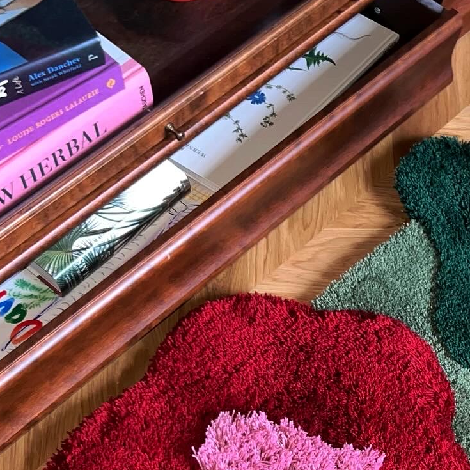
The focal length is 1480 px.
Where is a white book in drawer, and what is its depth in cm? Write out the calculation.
Position in the image: (285, 103)
Edges: (188, 174), (382, 27)
Size in the image = √((382 − 188)² + (174 − 27)²) = 243 px
Real size ≈ 27.6 cm
Depth = focal length × real size ÷ size in the image = 1480 × 27.6 ÷ 243 = 168.1 cm
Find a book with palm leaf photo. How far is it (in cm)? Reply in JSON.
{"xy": [75, 264], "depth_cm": 157.5}
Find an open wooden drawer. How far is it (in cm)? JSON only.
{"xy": [174, 252], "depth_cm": 159.6}
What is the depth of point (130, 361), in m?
1.680
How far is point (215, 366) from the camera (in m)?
1.644
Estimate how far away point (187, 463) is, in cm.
160.1
